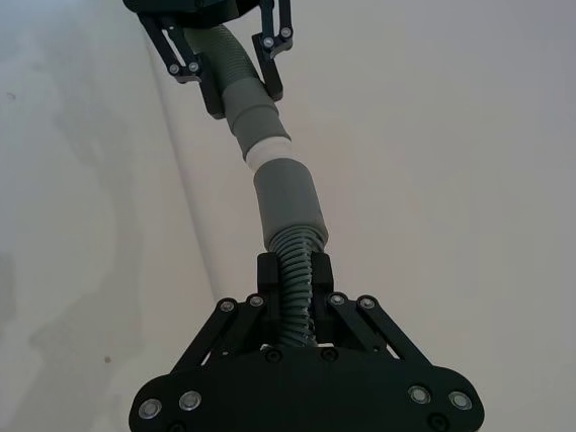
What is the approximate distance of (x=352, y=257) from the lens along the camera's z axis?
1.450 feet

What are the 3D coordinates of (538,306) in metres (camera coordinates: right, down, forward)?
(0.255, 0.092, 0.409)

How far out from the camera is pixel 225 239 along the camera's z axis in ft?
1.599

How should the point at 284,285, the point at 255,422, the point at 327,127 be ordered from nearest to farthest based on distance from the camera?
the point at 255,422 → the point at 284,285 → the point at 327,127

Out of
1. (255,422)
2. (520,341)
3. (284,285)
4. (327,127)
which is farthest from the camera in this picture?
(327,127)

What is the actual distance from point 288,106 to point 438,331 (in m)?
0.323

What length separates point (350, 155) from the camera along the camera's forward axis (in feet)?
1.601

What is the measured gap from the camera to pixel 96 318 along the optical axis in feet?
0.991

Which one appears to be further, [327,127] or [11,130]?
[327,127]

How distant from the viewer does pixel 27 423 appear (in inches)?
9.28

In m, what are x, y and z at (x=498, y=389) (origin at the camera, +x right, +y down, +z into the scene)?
(0.198, 0.163, 0.375)

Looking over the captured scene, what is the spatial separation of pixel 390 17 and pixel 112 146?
17.32 inches

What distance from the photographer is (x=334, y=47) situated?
1.844 ft

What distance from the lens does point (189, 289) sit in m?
0.400

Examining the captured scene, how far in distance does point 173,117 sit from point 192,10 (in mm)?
338

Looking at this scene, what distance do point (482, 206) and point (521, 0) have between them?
371mm

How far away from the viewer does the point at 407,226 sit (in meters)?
0.445

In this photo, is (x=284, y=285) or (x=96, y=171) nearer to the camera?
(x=284, y=285)

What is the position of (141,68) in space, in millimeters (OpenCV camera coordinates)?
(-184, -186, 493)

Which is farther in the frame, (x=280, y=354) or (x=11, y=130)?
(x=11, y=130)

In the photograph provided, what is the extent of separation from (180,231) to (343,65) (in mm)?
319

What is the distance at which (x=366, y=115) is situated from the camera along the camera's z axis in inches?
20.09

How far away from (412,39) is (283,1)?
0.436 m
